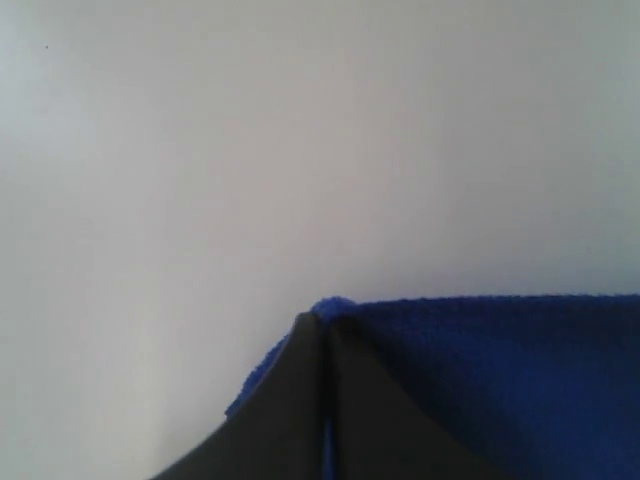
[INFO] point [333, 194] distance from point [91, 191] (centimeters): 8.6
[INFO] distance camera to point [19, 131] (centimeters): 18.3
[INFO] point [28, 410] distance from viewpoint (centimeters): 15.9
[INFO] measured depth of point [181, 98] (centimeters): 18.6
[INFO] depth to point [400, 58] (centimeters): 18.8
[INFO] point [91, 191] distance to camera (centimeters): 17.7
